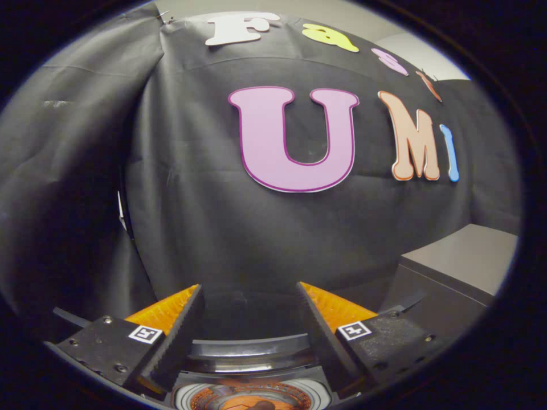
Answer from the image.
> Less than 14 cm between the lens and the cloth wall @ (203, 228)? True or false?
false
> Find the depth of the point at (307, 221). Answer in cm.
37.3 cm
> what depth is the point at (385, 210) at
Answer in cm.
40.6 cm
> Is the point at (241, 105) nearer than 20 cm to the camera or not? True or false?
false
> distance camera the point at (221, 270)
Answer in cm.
35.5 cm
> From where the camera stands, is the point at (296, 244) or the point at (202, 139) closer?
the point at (202, 139)
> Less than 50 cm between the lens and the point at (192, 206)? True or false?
true
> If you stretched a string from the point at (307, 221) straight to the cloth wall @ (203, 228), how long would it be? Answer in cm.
20.7 cm
